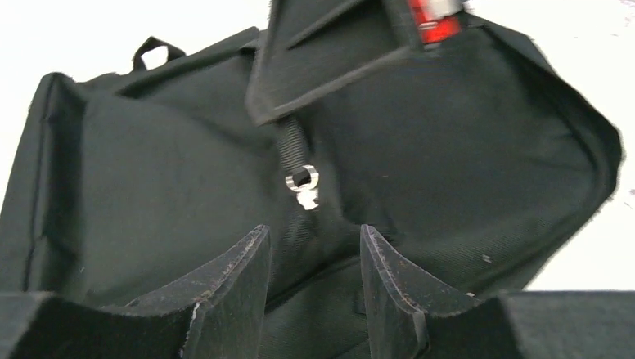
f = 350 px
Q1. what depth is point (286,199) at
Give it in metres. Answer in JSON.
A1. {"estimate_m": 0.219}

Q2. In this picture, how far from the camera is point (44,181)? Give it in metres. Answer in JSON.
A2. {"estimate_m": 0.245}

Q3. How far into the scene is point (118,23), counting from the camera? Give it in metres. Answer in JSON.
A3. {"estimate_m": 0.482}

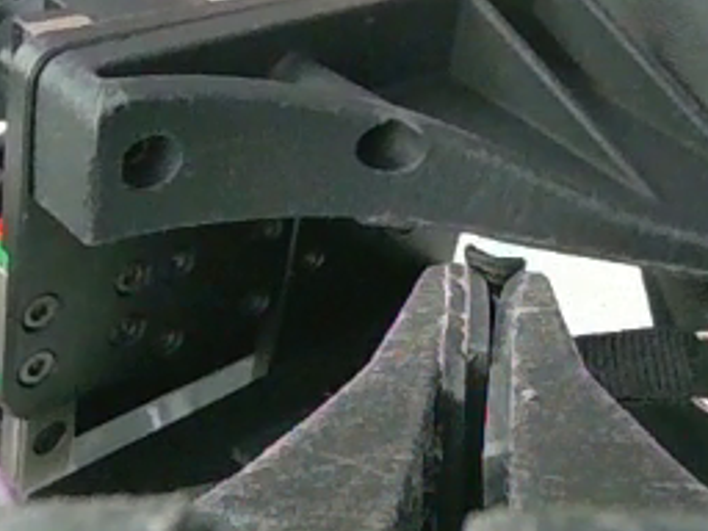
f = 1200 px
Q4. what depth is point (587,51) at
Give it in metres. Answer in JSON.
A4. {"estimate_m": 0.191}

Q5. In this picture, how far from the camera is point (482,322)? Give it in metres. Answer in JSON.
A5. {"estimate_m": 0.123}

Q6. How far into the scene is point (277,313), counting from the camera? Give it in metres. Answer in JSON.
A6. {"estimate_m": 0.214}

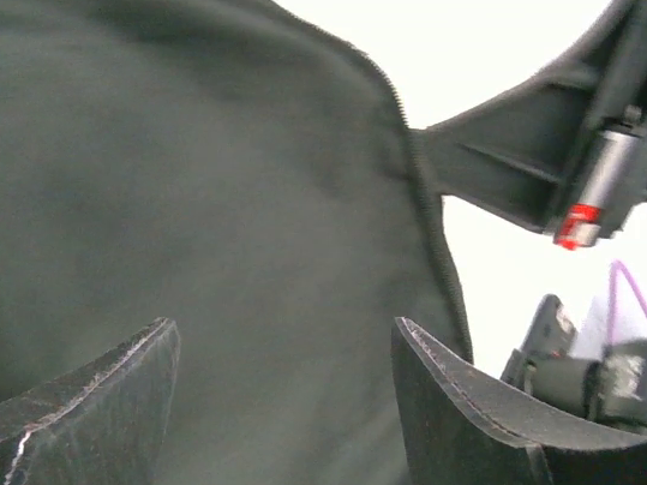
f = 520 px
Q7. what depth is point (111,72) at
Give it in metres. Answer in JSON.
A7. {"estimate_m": 0.219}

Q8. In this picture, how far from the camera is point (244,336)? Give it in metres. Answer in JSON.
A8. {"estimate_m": 0.245}

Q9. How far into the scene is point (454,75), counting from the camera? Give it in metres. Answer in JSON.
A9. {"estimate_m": 0.471}

